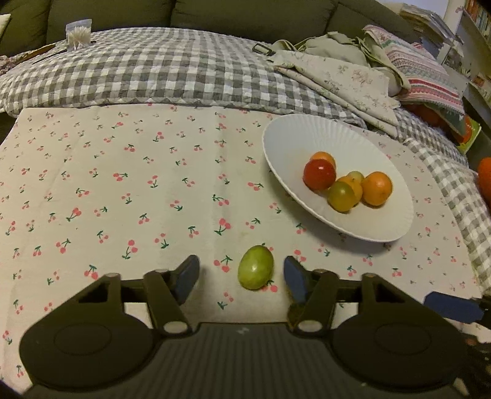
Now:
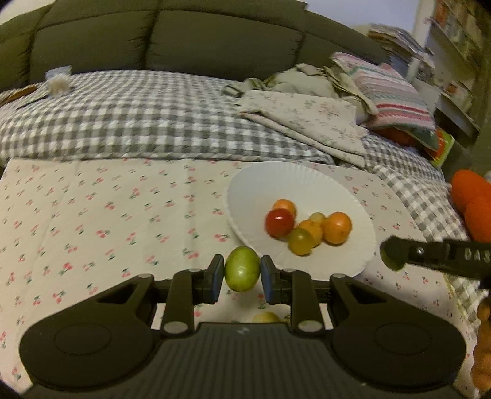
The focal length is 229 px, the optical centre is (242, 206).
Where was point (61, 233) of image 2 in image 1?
[72, 177]
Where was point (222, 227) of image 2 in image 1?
[255, 176]
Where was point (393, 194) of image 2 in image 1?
[424, 168]
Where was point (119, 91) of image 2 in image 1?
[144, 42]
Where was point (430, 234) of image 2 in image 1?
[459, 213]
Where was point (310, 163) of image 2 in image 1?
[345, 124]
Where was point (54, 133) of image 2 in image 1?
[72, 80]
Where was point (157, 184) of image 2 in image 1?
[184, 129]
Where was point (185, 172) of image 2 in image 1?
[216, 118]
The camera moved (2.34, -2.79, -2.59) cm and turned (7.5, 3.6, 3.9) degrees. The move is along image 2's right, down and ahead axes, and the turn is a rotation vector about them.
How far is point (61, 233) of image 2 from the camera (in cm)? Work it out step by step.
In image 1: (72, 177)
Lens distortion: too large to triangulate
Depth by eye: about 22.3 cm
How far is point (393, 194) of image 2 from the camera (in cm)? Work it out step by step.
In image 1: (424, 168)
Lens distortion: too large to triangulate
Depth by eye: about 39.6 cm
